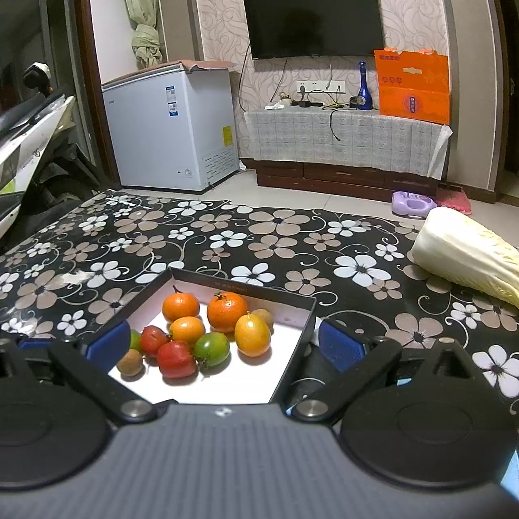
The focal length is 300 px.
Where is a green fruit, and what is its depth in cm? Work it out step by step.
Location: (212, 347)
Edges: (200, 337), (223, 360)
Apparent size = sqrt((223 - 200)^2 + (360 - 337)^2) = 33 px
True size ≈ 2.9 cm
Distance from the camera = focal length * true size / apparent size = 300 * 2.9 / 33 = 26.4 cm
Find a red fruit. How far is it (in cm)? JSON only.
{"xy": [176, 362], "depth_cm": 24.0}
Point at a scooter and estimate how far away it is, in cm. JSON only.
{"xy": [17, 174], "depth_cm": 93.8}
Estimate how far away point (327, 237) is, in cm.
44.5
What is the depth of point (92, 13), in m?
1.610
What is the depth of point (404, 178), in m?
1.437
